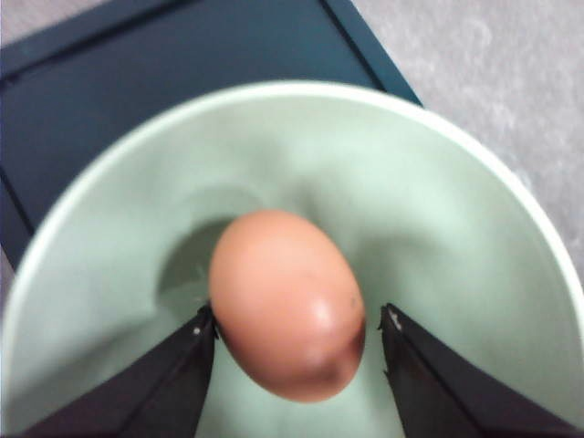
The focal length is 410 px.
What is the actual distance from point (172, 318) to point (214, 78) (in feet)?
0.318

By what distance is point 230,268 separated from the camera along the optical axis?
4.32 inches

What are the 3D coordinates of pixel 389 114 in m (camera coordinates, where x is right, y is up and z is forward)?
(0.023, 0.028, 0.112)

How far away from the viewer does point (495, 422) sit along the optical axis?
7.1 cm

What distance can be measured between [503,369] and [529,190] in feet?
0.289

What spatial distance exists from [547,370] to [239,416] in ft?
0.308

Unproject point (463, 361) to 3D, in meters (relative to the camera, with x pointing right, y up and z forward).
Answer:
(0.035, -0.032, 0.092)

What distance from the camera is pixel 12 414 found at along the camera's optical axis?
3.48 inches

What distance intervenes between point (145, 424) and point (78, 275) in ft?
0.145

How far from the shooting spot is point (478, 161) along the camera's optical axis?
11.0 centimetres

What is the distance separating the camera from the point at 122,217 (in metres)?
0.111

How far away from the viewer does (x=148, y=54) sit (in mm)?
171

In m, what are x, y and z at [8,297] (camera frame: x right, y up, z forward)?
(-0.104, -0.028, 0.147)

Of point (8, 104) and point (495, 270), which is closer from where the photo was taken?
point (495, 270)

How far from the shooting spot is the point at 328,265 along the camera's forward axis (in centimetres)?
11.0

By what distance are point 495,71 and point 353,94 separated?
0.108 meters

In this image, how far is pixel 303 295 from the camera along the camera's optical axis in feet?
0.337

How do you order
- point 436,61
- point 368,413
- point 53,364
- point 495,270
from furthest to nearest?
1. point 436,61
2. point 368,413
3. point 495,270
4. point 53,364

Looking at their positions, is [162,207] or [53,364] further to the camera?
[162,207]

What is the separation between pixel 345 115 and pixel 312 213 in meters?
0.043

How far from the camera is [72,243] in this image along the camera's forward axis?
101mm

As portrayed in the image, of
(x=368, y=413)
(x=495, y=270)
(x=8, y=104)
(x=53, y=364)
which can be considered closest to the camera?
(x=53, y=364)

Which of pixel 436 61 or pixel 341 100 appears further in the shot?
pixel 436 61
